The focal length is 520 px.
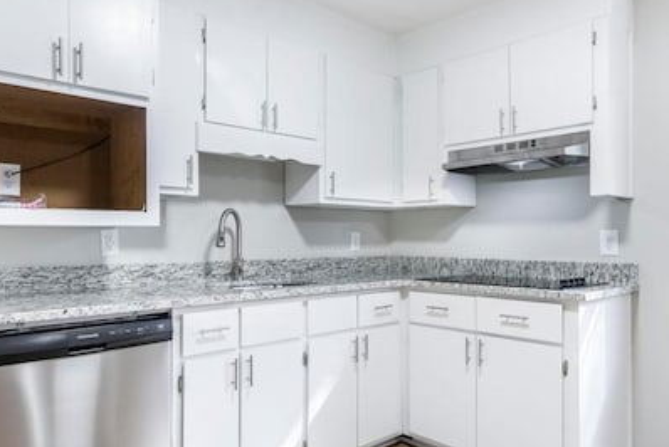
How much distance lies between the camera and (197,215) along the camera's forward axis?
110 inches

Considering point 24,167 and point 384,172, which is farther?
point 384,172

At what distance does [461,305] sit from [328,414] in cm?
90

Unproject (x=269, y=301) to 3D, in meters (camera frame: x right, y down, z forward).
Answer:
(-0.30, 0.36, 2.38)

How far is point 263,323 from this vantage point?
2.35m

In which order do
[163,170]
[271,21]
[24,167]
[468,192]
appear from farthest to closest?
[468,192] > [271,21] > [163,170] > [24,167]

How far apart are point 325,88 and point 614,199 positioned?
1.71 m

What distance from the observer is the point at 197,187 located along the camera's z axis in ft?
8.17

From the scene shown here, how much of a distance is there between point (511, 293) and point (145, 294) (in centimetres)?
170

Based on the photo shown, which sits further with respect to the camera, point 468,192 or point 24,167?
point 468,192

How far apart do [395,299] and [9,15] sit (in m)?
2.27

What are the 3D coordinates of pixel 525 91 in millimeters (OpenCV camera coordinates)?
(1036, -717, 2875)

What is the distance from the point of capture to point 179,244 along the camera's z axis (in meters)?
2.71

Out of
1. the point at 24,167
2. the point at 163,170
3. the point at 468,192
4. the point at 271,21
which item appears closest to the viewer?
the point at 24,167

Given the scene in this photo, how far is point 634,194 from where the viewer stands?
110 inches

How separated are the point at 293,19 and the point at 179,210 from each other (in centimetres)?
127

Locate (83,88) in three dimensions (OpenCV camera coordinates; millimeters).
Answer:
(-1012, -543, 2055)

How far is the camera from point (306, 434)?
8.35ft

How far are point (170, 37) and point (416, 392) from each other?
90.5 inches

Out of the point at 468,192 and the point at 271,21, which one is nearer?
the point at 271,21

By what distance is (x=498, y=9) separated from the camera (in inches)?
119

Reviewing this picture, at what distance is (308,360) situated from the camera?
256 cm

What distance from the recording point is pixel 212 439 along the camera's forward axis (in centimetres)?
217
